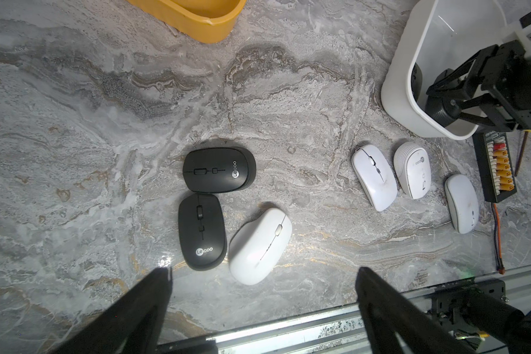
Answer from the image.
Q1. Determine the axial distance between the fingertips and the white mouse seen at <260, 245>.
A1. The approach depth from the fingertips to the white mouse seen at <260, 245> is about 5.3 in.

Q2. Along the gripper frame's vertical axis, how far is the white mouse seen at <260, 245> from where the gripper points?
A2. The gripper's vertical error to the white mouse seen at <260, 245>, expressed in its own frame, is 4.7 in down.

